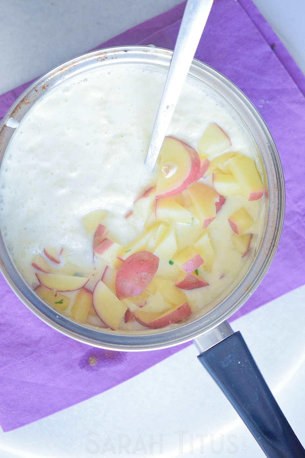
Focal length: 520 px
<question>At what distance from the camera does the sliced red potato @ (x=176, y=167) appear? No need to be exact. Write numbers in words.</question>
<answer>three hundred sixty-five millimetres</answer>
<question>I'm about to grab the sliced red potato @ (x=176, y=167). How wide is it? No need to be exact. Write numbers in words.</question>
<answer>twenty-nine millimetres</answer>
